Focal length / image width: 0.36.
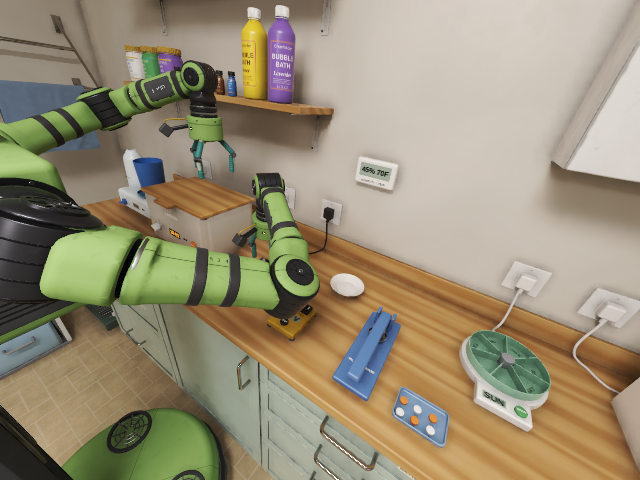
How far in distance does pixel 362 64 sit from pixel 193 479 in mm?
1401

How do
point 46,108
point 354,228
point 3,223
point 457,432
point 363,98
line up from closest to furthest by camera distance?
point 3,223 < point 457,432 < point 363,98 < point 354,228 < point 46,108

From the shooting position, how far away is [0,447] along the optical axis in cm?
42.6

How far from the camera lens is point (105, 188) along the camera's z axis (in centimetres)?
163.8

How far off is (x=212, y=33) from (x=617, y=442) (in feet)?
5.181

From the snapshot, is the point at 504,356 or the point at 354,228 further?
the point at 354,228

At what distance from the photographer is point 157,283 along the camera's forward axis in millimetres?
295

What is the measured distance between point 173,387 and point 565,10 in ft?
6.274

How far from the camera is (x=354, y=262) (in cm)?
94.7

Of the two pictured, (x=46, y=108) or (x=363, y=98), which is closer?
(x=363, y=98)

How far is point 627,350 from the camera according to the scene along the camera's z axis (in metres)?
0.614

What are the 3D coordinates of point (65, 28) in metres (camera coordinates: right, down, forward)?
(-1.289, -1.071, 1.268)

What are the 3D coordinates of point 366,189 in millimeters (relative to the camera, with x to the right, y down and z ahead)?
(154, -167, 828)

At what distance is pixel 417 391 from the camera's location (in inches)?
21.36

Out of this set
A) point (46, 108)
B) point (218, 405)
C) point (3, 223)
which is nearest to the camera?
point (3, 223)

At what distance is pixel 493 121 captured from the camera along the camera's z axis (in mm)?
593

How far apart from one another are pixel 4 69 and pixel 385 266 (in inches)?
75.82

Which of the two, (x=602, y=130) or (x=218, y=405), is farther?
(x=218, y=405)

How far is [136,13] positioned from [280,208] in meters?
1.299

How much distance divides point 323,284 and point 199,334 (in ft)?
1.451

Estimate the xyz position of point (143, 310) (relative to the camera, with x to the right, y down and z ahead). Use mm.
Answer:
(-757, 302, 1074)

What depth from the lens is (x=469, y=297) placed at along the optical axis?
0.766m

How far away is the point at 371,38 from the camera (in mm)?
661
